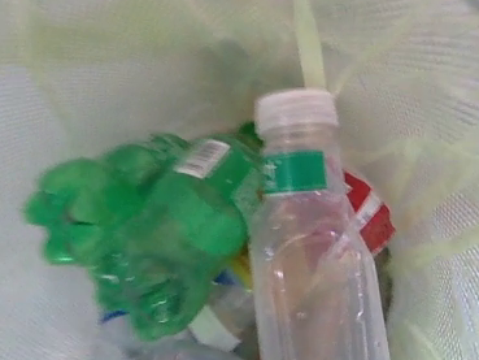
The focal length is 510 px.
Moving the white cap at pixel column 307, row 105 over to the green bottle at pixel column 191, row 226 requires a horizontal shift in the frame to the left.
Looking at the image, the green bottle is positioned relative to the white cap at pixel column 307, row 105 in this vertical direction: down.
